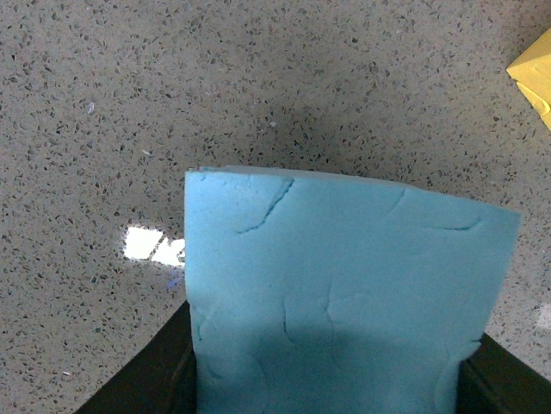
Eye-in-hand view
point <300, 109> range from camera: 18.1 cm
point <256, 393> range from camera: 6.6 cm
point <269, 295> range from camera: 6.3 cm
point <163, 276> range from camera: 18.3 cm
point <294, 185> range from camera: 6.0 cm
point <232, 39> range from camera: 17.4 cm
